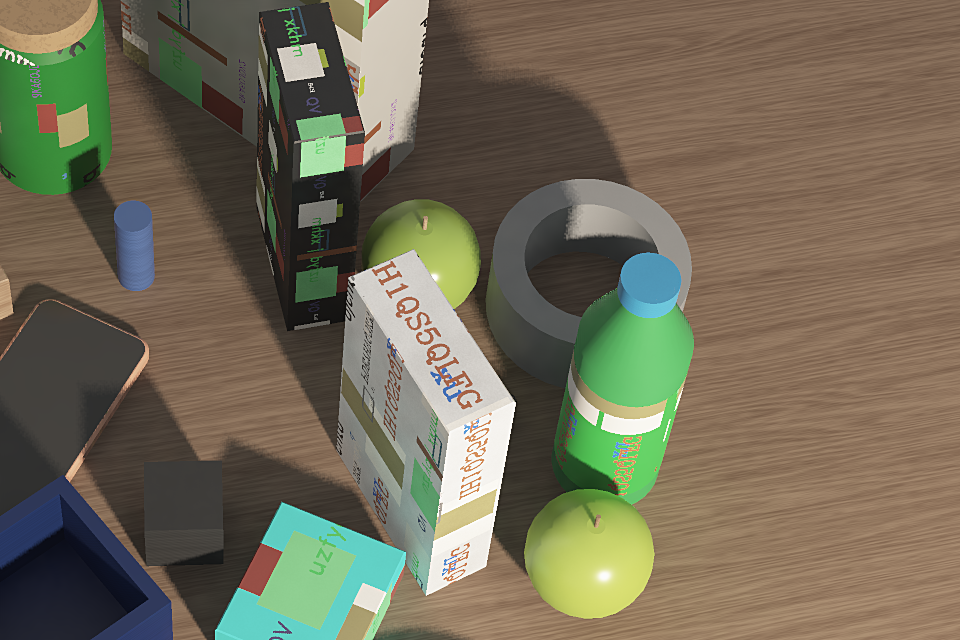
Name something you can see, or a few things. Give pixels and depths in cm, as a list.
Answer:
- bottle [624,383]: 130.6 cm
- box [307,163]: 132.5 cm

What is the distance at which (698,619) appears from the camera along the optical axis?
1385 millimetres

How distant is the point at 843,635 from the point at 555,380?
8.36 inches

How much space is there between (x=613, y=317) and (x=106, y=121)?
0.348 metres

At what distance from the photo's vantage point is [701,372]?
4.814 feet

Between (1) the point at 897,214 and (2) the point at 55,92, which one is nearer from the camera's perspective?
(2) the point at 55,92

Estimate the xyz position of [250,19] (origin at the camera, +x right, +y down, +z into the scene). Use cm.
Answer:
(-12.6, -16.5, 143.0)

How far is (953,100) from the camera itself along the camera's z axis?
158.6cm

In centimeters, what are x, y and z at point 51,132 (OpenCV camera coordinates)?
(-23.7, -10.4, 143.9)

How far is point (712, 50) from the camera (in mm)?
1591

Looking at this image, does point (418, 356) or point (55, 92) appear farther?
point (55, 92)

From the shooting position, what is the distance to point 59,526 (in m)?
1.362

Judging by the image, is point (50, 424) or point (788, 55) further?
point (788, 55)

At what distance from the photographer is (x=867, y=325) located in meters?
1.493

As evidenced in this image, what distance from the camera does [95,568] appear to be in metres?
1.359

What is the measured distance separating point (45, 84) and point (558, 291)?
1.025 ft

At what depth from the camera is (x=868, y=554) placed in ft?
4.639

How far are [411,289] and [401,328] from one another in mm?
23
